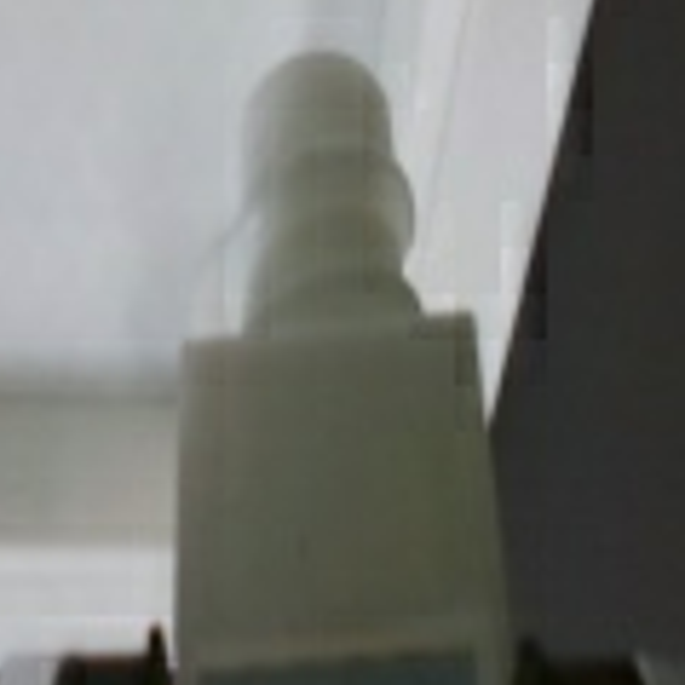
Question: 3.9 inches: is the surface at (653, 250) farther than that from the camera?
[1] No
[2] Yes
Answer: [2]

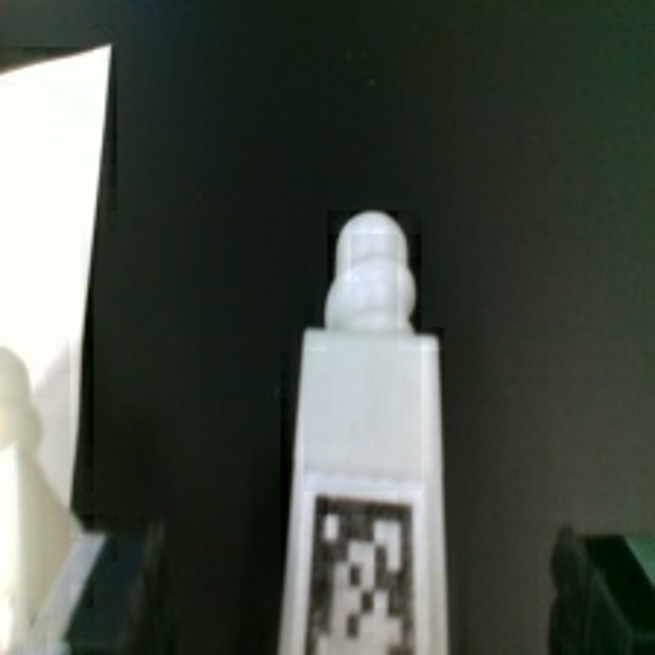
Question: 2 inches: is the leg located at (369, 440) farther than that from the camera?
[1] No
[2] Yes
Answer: [2]

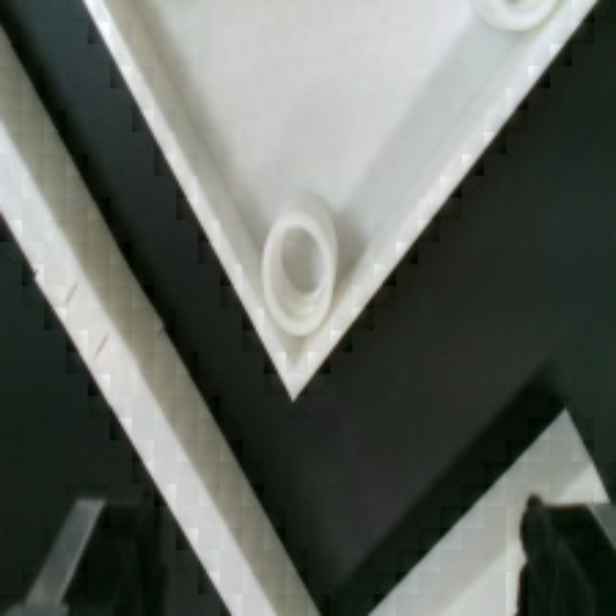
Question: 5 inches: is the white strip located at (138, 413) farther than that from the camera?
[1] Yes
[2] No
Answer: [1]

